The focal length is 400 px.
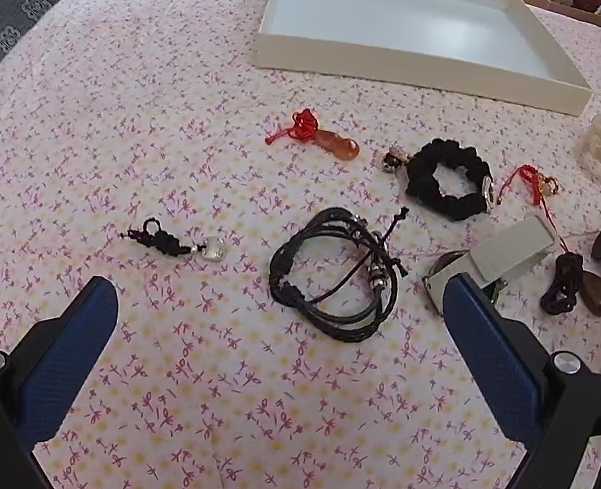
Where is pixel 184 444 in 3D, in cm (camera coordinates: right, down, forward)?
(-5.1, 9.5, 16.3)

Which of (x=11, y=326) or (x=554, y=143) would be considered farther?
(x=554, y=143)

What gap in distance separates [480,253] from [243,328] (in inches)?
4.95

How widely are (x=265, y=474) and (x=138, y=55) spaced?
351mm

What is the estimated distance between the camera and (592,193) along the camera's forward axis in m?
0.264

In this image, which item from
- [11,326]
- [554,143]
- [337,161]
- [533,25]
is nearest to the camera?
[11,326]

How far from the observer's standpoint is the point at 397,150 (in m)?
0.249

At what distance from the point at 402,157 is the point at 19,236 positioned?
0.834 ft

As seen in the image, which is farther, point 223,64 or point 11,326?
point 223,64

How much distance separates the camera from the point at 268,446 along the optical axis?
0.166 metres

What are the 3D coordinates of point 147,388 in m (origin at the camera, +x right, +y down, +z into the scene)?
(-0.071, 0.072, 0.174)

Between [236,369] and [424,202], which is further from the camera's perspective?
[424,202]

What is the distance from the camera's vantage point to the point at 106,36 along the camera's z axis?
339mm

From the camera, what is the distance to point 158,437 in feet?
0.533

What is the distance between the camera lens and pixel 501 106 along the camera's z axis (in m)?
0.313

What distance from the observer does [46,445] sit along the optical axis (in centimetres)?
14.9

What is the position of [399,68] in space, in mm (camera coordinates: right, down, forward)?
(84, -142, 300)

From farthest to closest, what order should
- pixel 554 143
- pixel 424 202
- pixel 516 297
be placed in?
pixel 554 143
pixel 424 202
pixel 516 297

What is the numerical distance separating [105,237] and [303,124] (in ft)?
0.485

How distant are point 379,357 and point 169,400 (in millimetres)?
103

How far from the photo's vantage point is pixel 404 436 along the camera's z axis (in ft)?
0.561

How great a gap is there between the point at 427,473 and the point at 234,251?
0.511 ft

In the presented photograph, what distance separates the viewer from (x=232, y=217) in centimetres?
23.2
